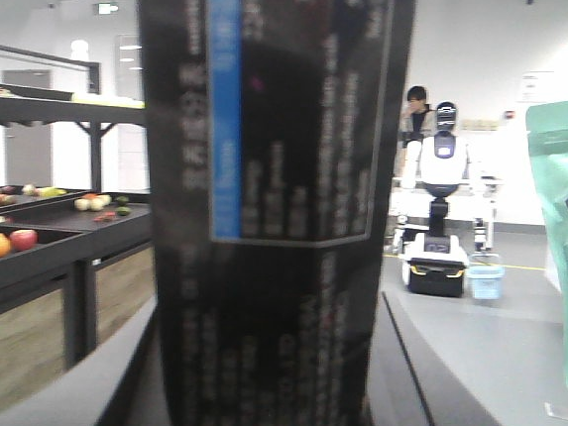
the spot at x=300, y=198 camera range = 6.3 cm
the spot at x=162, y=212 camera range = 6.5 cm
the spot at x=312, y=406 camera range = 7.5 cm
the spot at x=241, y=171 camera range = 6.3 cm
